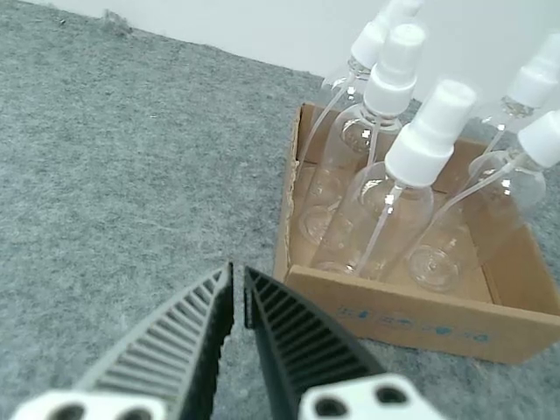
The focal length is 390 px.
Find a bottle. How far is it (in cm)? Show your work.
Position in the image: (386, 209)
Edge pixels: (369, 165), (433, 199)
Span in the image = √((433 - 369)² + (199 - 165)²) = 72 px
True span ≈ 3.2 cm
Depth = focal length · true span / span in the image = 390 · 3.2 / 72 = 17.3 cm
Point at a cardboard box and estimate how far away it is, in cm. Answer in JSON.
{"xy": [500, 317], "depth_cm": 18.5}
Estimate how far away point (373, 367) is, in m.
0.08
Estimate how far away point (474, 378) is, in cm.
20.6
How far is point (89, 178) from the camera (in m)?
0.24
